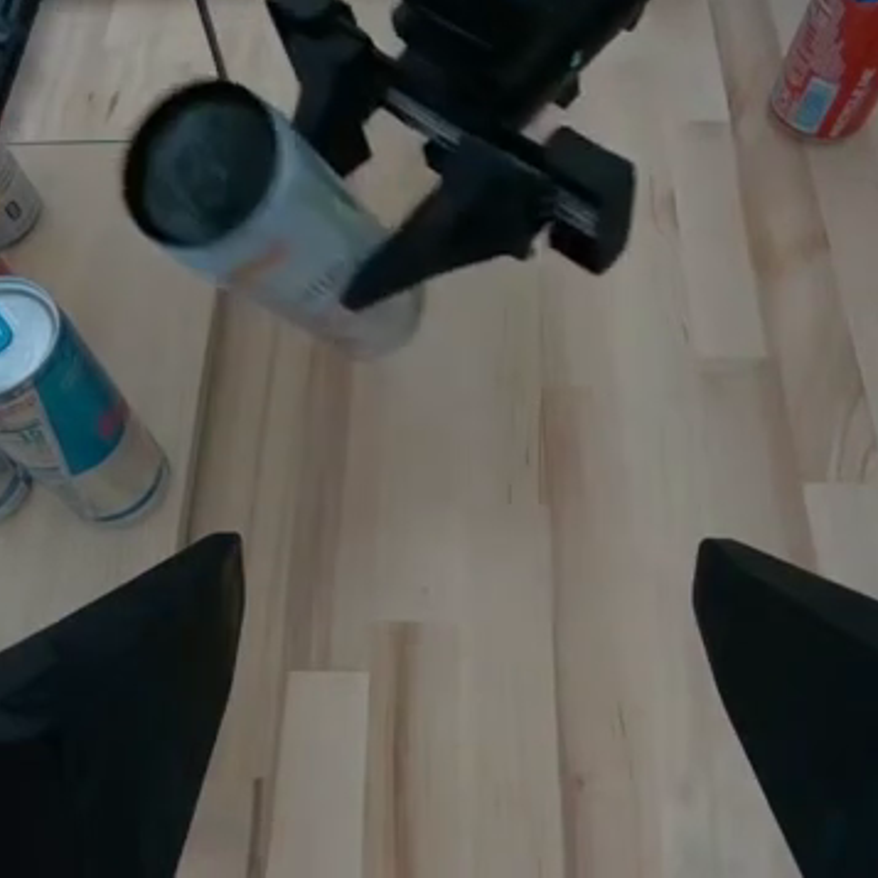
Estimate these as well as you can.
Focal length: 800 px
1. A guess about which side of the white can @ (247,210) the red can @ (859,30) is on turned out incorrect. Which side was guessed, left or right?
Left.
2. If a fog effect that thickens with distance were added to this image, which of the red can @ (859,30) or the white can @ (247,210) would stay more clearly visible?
The white can.
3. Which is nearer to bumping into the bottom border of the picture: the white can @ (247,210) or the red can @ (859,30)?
The white can.
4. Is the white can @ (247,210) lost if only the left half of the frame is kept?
No.
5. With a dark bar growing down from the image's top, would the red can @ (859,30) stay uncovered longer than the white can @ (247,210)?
No.
